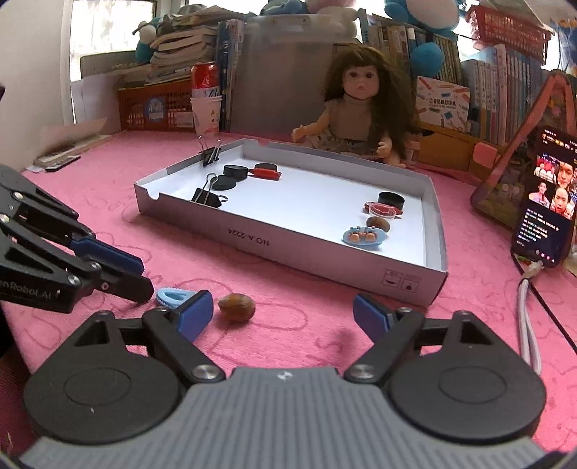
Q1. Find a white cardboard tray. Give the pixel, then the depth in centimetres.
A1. (289, 249), 20.1 cm

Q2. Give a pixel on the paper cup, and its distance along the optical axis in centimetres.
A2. (206, 114), 55.5 cm

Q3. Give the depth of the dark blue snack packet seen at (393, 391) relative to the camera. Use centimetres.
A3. There isn't a dark blue snack packet in this view.

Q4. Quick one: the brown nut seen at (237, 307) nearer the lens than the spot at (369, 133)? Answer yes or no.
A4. Yes.

